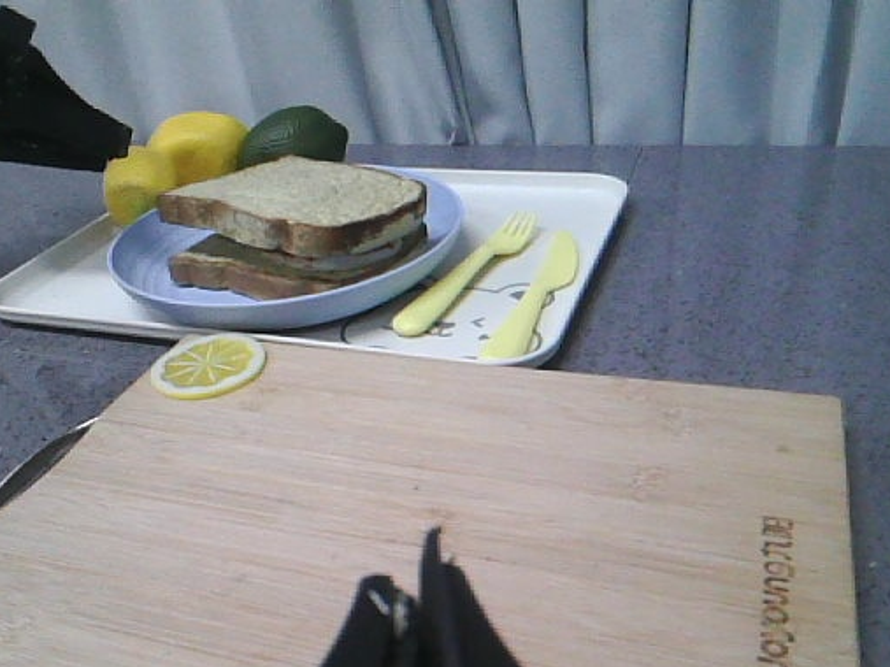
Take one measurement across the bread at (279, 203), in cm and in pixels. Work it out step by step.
Actual size ~ 15.0 cm
Edges: (178, 188), (419, 224)
Size in pixels = sqrt((419 - 178)**2 + (224 - 188)**2) = 244 px
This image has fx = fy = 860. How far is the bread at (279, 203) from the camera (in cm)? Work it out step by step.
Distance from the camera = focal length * actual size / size in pixels = 860 * 15.0 / 244 = 52.9 cm
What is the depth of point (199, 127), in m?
0.669
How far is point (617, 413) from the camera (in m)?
0.376
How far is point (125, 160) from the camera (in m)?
0.637
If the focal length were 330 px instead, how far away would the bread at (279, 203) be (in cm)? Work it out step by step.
Distance from the camera = focal length * actual size / size in pixels = 330 * 15.0 / 244 = 20.3 cm
